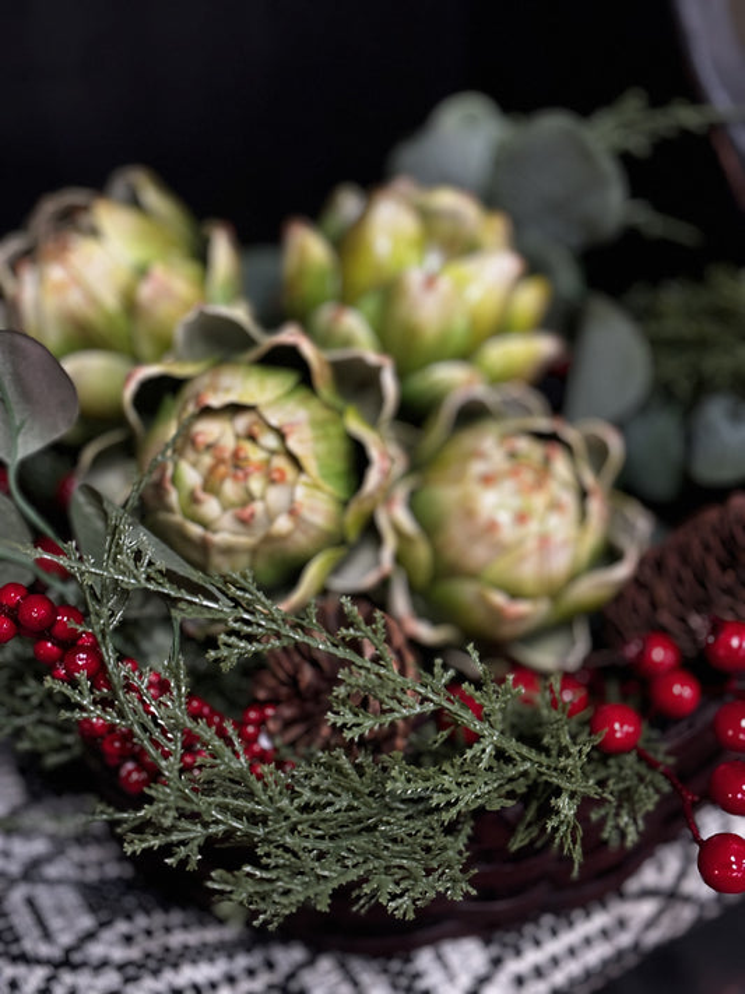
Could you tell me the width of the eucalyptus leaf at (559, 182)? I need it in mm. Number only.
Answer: 58
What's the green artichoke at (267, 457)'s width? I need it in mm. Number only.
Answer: 82
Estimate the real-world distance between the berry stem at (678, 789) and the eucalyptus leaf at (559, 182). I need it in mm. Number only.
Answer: 278
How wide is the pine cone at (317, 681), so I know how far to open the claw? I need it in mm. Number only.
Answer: 49
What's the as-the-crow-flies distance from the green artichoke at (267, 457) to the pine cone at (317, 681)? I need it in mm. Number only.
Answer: 74
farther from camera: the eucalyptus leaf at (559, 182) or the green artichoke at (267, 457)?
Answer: eucalyptus leaf
